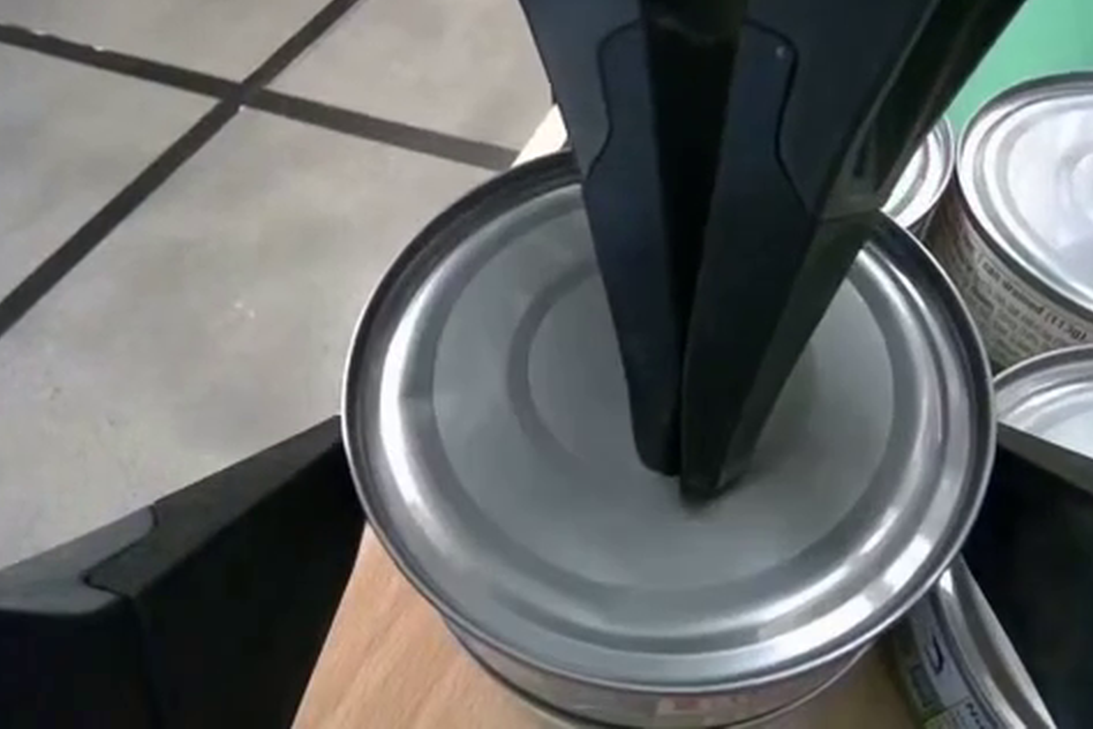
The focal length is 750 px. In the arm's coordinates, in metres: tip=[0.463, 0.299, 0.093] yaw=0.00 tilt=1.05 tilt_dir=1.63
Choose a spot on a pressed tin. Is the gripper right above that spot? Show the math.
Pressed tin: at (568, 522)
Spot straight below the gripper: (664, 450)
Offset right in the picture ≈ -0.012 m
Offset up in the picture ≈ -0.017 m
Picture right, in the arm's axes = (cos(yaw), sin(yaw)) = (cos(0.00), sin(0.00)) = (1.000, 0.000)
Picture up, in the arm's axes = (-sin(yaw), cos(yaw)) = (0.000, 1.000)
Move = offset right · picture right + offset up · picture up = -0.012 · (1.000, 0.000) + (-0.017) · (0.000, 1.000) = (-0.012, -0.017) m
Target = tip + move = (0.463, 0.299) + (-0.012, -0.017) = (0.451, 0.282) m
Length of the move = √((-0.012)² + (-0.017)²) = 0.021 m
Lined up (within 0.02 m)? 0.021 ≥ 0.02, so no
